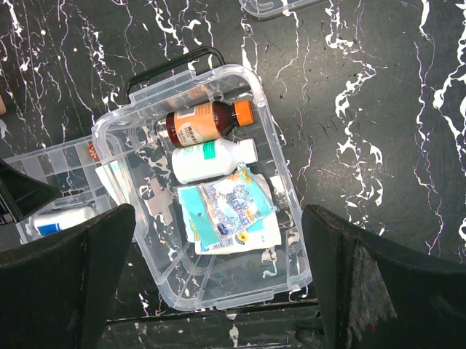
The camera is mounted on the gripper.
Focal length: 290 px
0.02 m of clearance, enough for the white bottle located at <212, 159>? Reply YES or NO. NO
Camera-to-white bottle located at <212, 159> range (meters)? Round it. 0.34 m
what's the real distance the brown bottle located at <199, 123> to the dark handle located at <201, 51>
Report lengths in meters. Round it. 0.10 m
Determine whether the brown bottle located at <199, 123> is wider than 0.07 m. Reply YES or NO. NO
Please tell me how long the brown bottle located at <199, 123> is. Report lengths in meters. Round it. 0.10 m
So how long's the white bottle located at <212, 159> (meters)? Round it. 0.10 m
